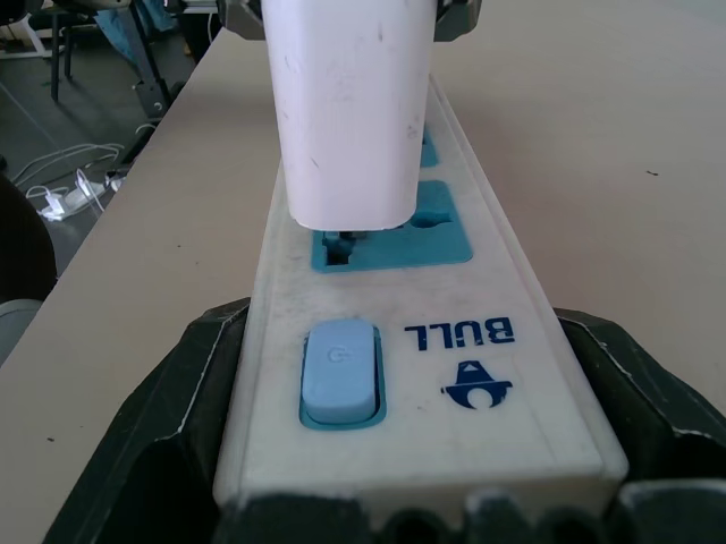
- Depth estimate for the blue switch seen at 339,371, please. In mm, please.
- 68 mm
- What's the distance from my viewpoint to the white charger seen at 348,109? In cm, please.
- 6.7 cm
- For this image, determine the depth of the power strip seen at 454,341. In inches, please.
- 2.9 in
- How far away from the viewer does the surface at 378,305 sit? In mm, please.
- 82 mm
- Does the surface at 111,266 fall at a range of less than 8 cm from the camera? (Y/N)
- N
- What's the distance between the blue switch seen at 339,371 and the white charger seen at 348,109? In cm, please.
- 4.0 cm
